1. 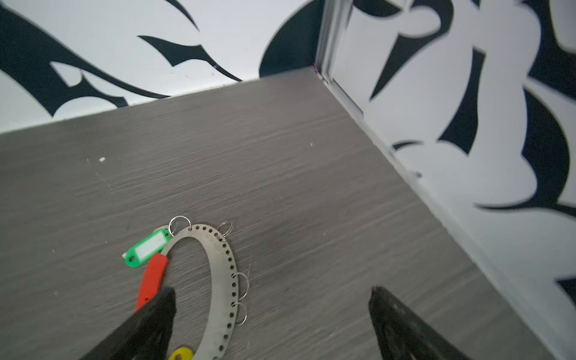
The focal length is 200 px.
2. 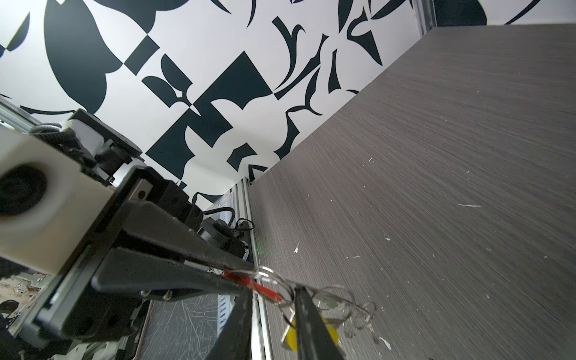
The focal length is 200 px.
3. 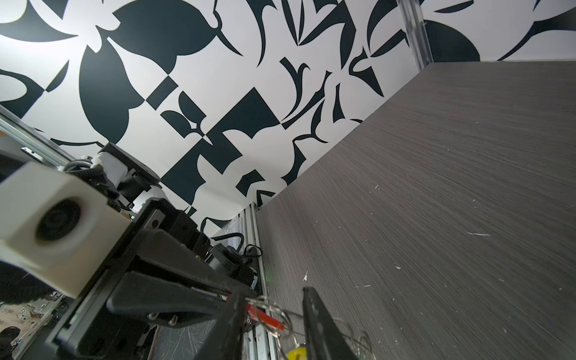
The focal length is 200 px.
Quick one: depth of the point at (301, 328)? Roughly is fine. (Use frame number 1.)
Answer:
The camera sees the point at (301, 328) at a depth of 0.19 metres.
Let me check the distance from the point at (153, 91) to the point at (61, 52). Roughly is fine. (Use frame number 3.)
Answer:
The point at (153, 91) and the point at (61, 52) sit about 0.21 metres from each other.
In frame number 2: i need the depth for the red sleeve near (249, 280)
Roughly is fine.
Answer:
Looking through the camera, the red sleeve near (249, 280) is about 0.12 metres away.
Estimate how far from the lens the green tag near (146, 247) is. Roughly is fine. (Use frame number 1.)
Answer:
The distance from the camera to the green tag near (146, 247) is 0.22 metres.
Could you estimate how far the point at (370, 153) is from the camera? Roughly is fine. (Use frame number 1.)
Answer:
The z-distance from the camera to the point at (370, 153) is 0.31 metres.
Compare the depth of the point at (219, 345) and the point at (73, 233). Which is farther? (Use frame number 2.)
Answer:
Of the pair the point at (219, 345) and the point at (73, 233), the one farther out is the point at (73, 233).
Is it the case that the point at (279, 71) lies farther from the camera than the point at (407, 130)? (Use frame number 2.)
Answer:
yes
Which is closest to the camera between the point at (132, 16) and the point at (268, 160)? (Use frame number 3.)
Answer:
Looking at the point at (132, 16) and the point at (268, 160), what sits nearer the lens is the point at (132, 16).
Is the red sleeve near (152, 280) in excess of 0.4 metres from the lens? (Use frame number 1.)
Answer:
no
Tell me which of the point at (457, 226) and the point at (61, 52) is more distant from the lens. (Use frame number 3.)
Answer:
Ranking the point at (457, 226) and the point at (61, 52) by depth, the farther comes out as the point at (61, 52).
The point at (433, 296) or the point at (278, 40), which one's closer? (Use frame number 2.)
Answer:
Of the point at (278, 40) and the point at (433, 296), the camera is closer to the point at (433, 296).
